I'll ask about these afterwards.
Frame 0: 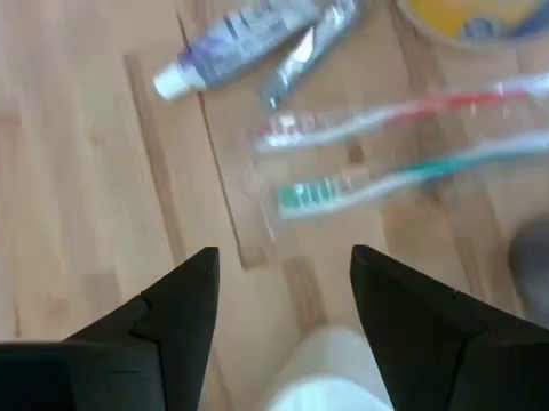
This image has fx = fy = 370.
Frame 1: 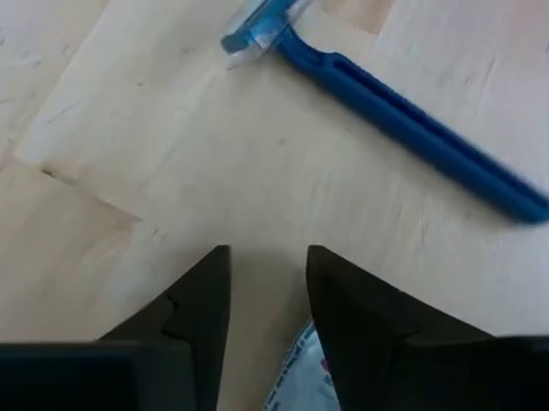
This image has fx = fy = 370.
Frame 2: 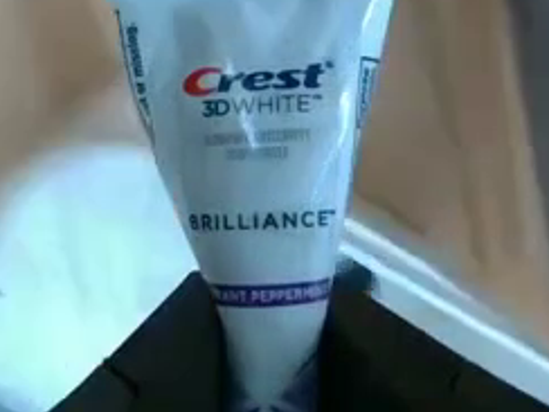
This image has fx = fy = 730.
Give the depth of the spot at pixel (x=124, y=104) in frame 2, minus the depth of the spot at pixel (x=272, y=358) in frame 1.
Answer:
92 mm
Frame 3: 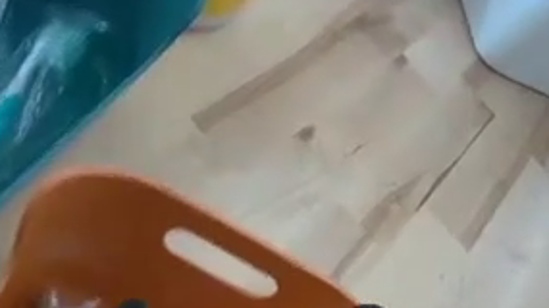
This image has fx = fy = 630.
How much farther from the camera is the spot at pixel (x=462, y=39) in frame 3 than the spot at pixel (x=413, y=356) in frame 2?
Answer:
435 mm
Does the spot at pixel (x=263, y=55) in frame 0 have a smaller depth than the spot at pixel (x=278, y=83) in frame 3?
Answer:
yes
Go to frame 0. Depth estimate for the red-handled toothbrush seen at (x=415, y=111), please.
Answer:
209 mm
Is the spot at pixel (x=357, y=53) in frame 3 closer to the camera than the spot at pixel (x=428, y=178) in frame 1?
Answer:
no
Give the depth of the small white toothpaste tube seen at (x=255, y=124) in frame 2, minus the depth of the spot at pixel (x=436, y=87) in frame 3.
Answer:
-369 mm
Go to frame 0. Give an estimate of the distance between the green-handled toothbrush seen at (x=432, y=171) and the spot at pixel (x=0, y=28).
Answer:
302 mm
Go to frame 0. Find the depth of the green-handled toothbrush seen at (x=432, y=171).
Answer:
206 mm
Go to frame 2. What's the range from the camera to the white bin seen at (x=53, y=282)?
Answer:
207 mm
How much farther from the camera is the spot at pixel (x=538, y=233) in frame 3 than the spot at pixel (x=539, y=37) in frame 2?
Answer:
226 mm
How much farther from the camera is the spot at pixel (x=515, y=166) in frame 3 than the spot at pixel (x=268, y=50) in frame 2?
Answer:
369 mm
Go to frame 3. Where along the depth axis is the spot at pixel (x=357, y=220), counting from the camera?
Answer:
355 mm
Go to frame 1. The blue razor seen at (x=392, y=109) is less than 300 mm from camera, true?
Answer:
yes
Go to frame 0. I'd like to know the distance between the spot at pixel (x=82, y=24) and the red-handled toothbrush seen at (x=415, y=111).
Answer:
219 mm
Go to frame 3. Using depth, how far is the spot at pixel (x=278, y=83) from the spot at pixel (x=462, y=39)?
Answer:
202 mm
